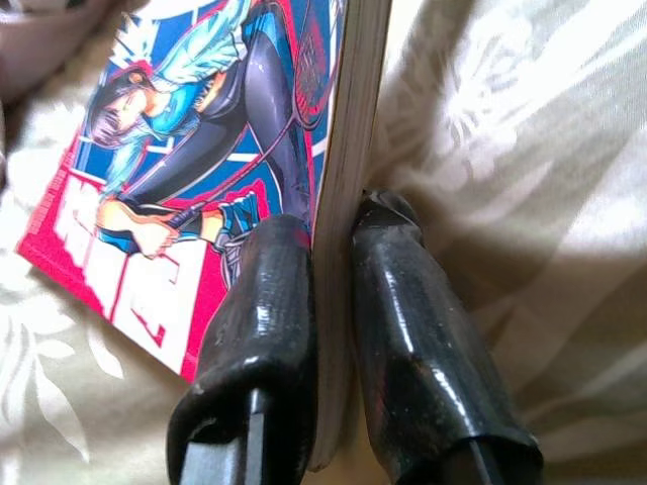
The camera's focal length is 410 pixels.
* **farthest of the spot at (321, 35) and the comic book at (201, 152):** The comic book at (201, 152).
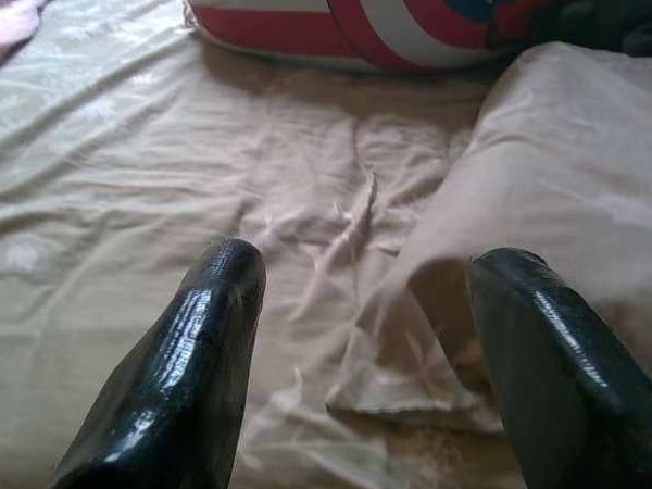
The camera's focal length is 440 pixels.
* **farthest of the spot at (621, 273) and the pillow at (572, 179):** The pillow at (572, 179).
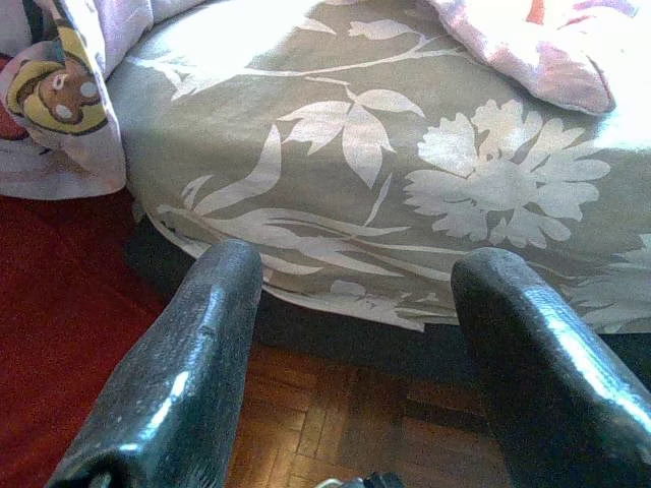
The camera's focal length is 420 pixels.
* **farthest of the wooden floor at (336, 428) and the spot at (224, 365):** The wooden floor at (336, 428).
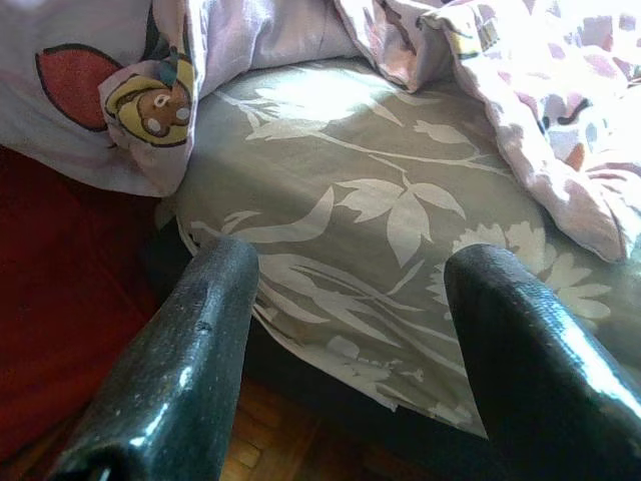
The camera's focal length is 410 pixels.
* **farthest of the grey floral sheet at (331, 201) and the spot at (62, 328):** The spot at (62, 328).
